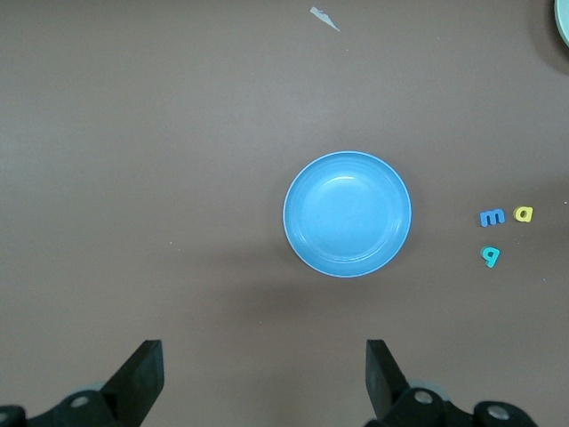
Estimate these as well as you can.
Let me know the depth of the blue plate located at [347, 213]. Use a full sentence.
Answer:
The distance between the lens and the blue plate located at [347, 213] is 54.9 cm.
Distance and direction, both horizontal and vertical, from the gripper's aim to the blue plate located at [347, 213]? Use a full sentence.
Answer:
In the wrist camera view, aligning the jaws with the blue plate located at [347, 213] takes a move of 10.5 cm right and 3.5 cm up.
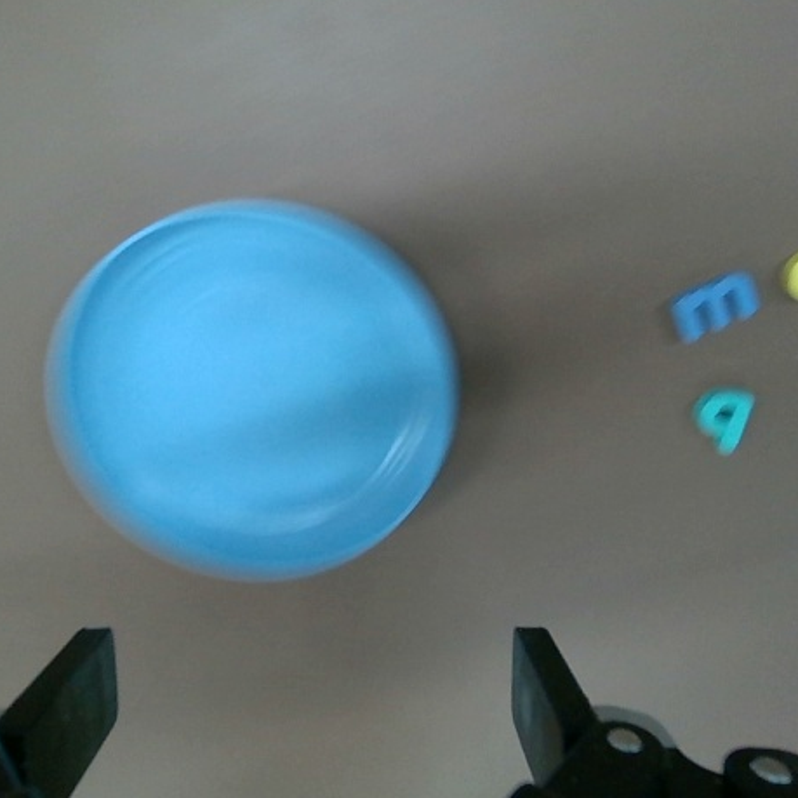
Let me know the depth of the blue plate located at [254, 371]. Use a full sentence.
Answer:
The distance between the lens and the blue plate is 34.9 cm.
Distance and direction, both horizontal and vertical, from the gripper's aim to the blue plate? Use a full sentence.
Answer:
In the wrist camera view, aligning the jaws with the blue plate takes a move of 4.4 cm left and 5.5 cm up.
